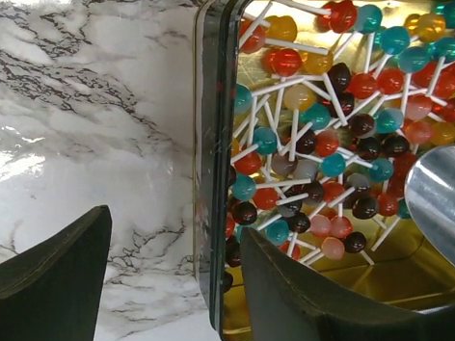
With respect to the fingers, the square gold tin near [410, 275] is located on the right.
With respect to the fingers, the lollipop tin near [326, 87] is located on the right.
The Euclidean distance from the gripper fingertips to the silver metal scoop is 15.4 centimeters.
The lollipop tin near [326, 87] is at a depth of 19.6 centimeters.
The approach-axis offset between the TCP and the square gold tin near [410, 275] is 3.4 centimeters.
